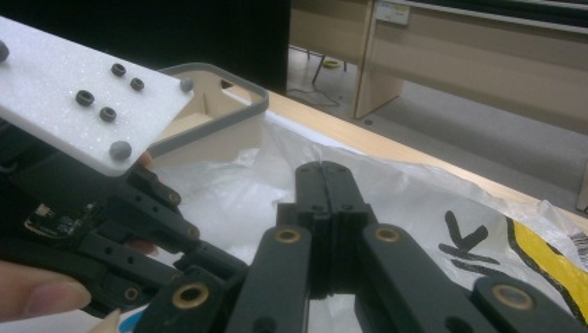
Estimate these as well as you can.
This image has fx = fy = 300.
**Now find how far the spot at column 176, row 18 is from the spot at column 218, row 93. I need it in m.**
0.764 meters

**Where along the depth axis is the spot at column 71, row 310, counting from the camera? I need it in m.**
0.093 meters

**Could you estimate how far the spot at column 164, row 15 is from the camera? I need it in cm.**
103.1 centimeters

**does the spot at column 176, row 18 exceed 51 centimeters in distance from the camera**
yes

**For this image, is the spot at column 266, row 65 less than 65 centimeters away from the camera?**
no

